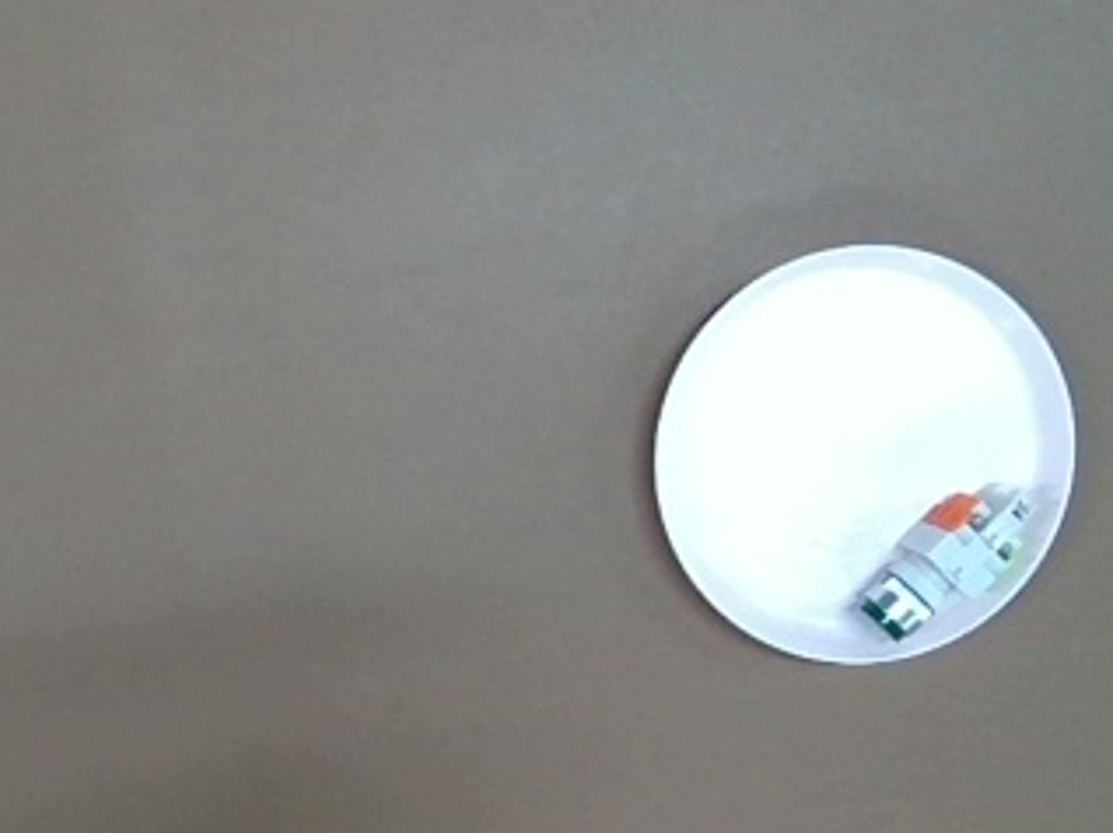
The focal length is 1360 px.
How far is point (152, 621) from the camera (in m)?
0.63
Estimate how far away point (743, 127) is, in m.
0.59
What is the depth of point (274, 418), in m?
0.62
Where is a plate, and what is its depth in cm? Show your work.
Location: (869, 386)
Edges: (864, 246), (864, 663)
Size in the image = 663 - 246 = 417 px
Actual size ~ 18.5 cm
Depth = focal length * actual size / size in the image = 1360 * 18.5 / 417 = 60.3 cm
